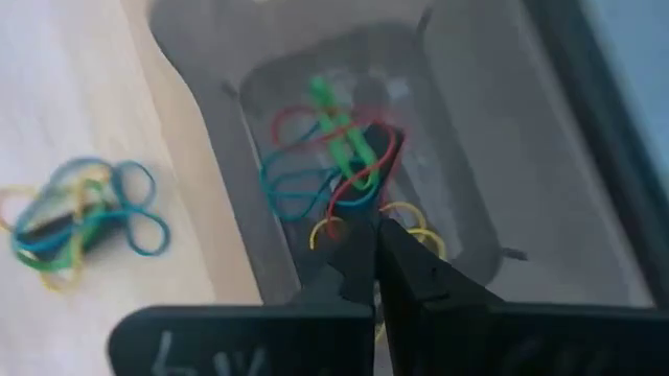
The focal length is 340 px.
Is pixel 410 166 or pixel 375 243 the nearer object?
pixel 375 243

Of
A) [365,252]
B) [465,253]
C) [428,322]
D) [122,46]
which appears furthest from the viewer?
[122,46]

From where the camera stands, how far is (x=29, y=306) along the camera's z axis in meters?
0.212

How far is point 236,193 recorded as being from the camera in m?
0.209

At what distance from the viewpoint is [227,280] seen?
0.676ft

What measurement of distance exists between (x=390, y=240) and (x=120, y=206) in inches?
7.57

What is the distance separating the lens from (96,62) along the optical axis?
22.0 centimetres

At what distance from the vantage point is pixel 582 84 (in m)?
0.198

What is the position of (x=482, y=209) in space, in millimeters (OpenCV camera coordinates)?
(87, 13, 196)

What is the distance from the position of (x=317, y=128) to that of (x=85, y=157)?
151 millimetres

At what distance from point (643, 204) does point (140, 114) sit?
0.305 meters

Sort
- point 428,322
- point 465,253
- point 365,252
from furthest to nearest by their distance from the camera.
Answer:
point 465,253 → point 365,252 → point 428,322

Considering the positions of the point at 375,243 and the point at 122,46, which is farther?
the point at 122,46

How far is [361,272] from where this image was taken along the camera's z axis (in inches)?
2.81

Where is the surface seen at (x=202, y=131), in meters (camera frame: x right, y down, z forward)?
(-0.082, -0.035, 0.213)

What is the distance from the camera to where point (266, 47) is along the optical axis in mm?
214

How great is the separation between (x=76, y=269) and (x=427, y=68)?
0.821 ft

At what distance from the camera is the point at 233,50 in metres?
0.215

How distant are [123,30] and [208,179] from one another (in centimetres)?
11.5

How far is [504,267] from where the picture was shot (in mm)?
193

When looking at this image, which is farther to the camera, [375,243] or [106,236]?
[106,236]

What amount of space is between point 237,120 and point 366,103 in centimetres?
8.0

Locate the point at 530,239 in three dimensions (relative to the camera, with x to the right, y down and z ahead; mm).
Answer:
(114, 30, 195)
